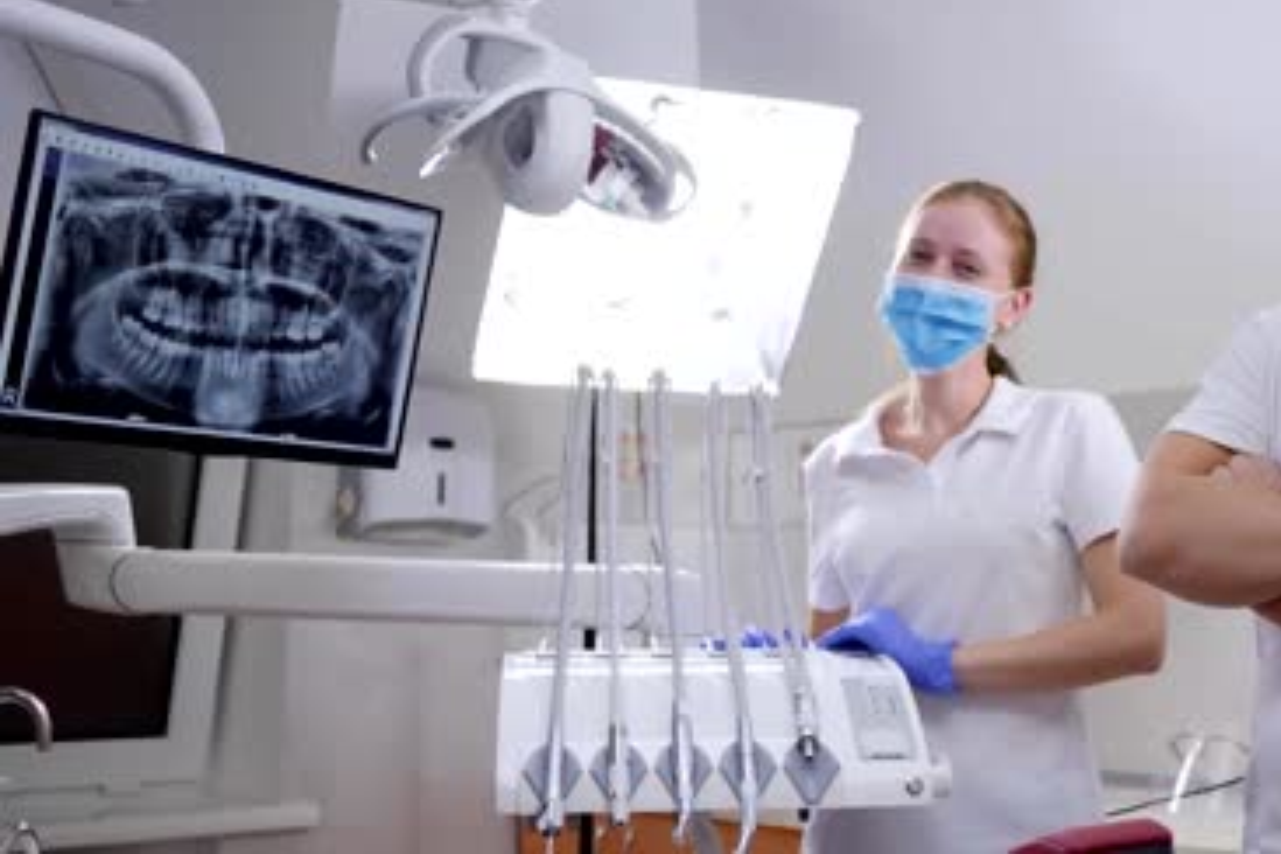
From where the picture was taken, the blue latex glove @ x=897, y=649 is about 7.8 ft away.
